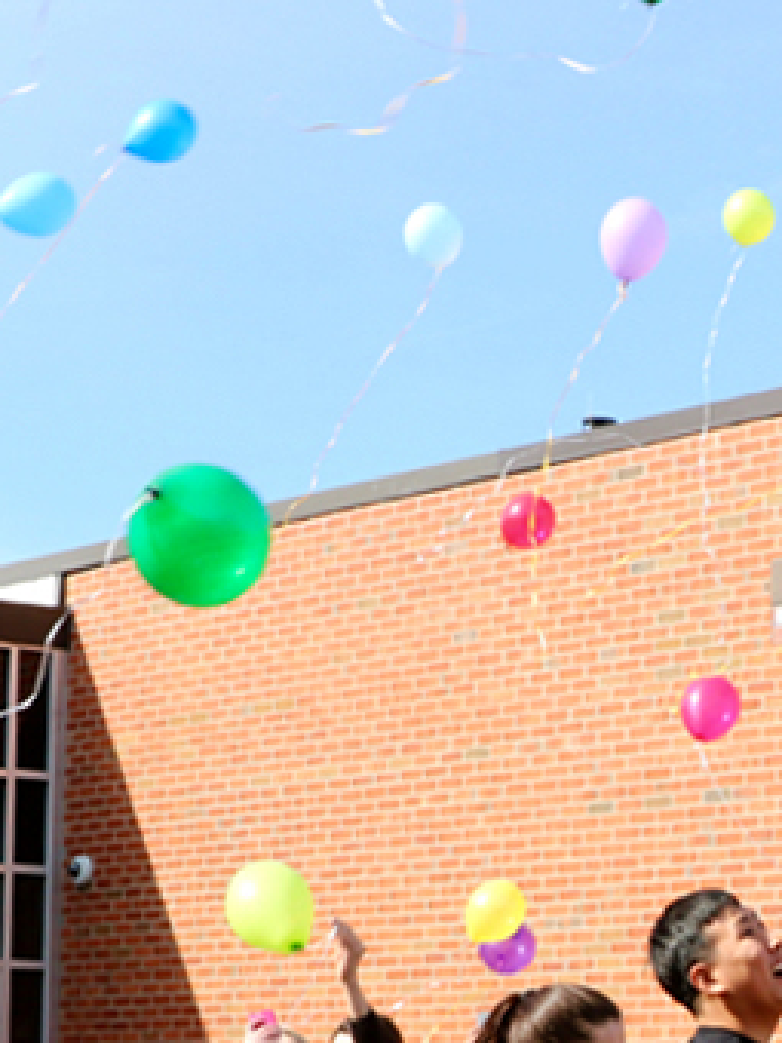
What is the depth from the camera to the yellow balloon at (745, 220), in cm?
922.7
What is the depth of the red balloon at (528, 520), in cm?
1107.0
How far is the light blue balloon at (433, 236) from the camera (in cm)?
947.7
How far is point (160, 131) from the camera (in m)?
7.59
